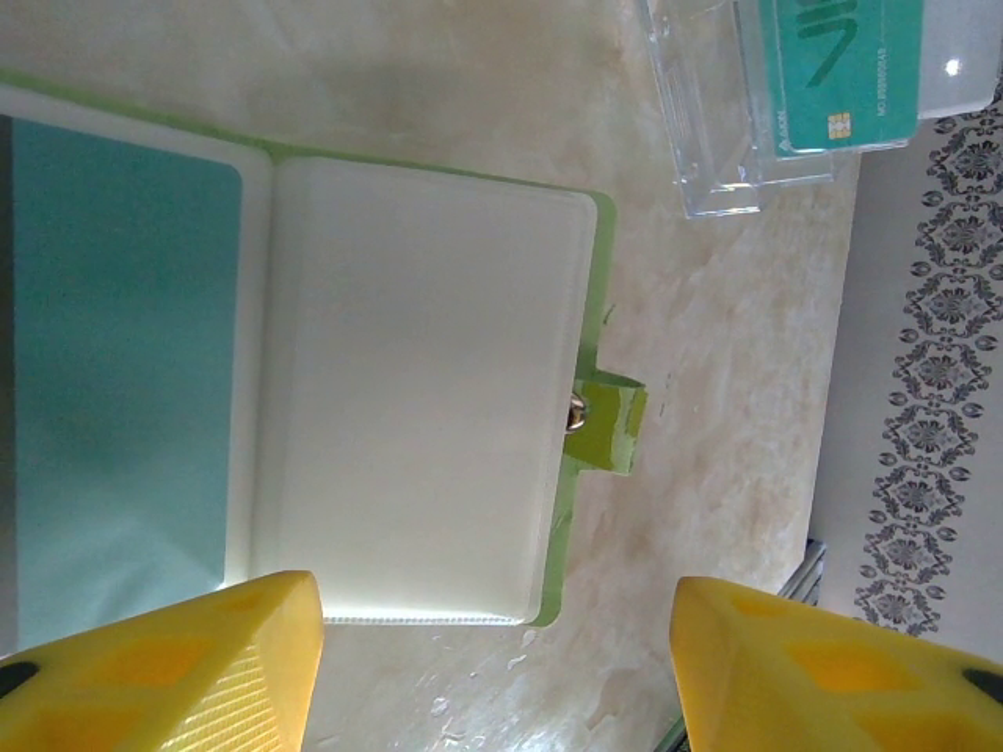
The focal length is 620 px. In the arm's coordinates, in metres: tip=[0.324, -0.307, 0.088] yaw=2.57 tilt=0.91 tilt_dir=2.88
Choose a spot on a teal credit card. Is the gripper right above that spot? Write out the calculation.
Teal credit card: pixel (840, 55)
Spot straight below the gripper: (287, 507)
Offset right in the picture ≈ 0.223 m
Offset up in the picture ≈ 0.129 m
Picture right, in the arm's axes = (cos(yaw), sin(yaw)) = (cos(2.57), sin(2.57)) = (-0.841, 0.541)
Picture up, in the arm's axes = (-sin(yaw), cos(yaw)) = (-0.541, -0.841)
Move = offset right × picture right + offset up × picture up = 0.223 × (-0.841, 0.541) + 0.129 × (-0.541, -0.841) = (-0.257, 0.012) m
Target = tip + move = (0.324, -0.307) + (-0.257, 0.012) = (0.067, -0.295) m
Distance to move = √((-0.257)² + 0.012²) = 0.257 m
Lined up (within 0.02 m)? 0.257 ≥ 0.02, so no
